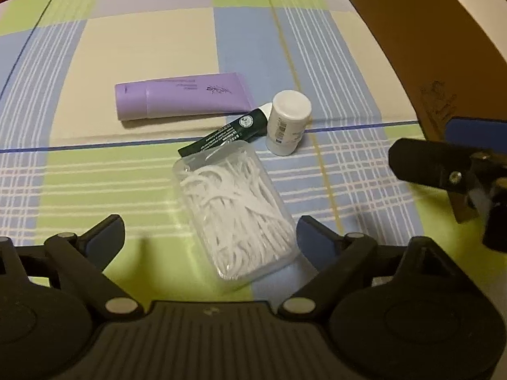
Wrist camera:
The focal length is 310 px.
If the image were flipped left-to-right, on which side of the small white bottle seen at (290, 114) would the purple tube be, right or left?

Right.

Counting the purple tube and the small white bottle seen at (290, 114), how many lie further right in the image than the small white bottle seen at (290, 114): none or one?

None.

